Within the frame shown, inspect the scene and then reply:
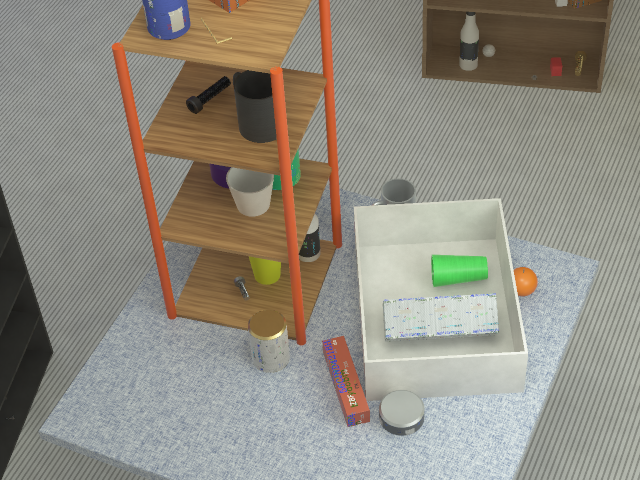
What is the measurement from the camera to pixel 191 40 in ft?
7.16

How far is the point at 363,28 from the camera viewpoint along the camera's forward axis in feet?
15.08

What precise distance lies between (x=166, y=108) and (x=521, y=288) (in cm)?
79.3

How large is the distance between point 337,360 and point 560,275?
1.685 ft

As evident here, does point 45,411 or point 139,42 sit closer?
point 139,42

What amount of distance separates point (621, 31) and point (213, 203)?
7.859 feet

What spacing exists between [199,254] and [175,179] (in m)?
1.38

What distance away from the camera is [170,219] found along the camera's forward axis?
254.5cm

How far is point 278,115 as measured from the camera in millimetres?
2177

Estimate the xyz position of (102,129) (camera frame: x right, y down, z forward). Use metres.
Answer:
(-0.706, -0.359, 4.307)

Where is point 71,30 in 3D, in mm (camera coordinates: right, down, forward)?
(-874, -737, 4667)

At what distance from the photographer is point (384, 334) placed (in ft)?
8.58

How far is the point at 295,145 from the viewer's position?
233.3cm

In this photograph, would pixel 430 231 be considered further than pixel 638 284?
No

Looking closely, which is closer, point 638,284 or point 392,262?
point 392,262

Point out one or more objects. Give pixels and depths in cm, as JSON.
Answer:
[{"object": "cup", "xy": [250, 190], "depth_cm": 257.4}]

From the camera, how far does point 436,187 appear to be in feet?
13.31

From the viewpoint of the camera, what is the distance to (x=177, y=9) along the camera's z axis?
2.14 m
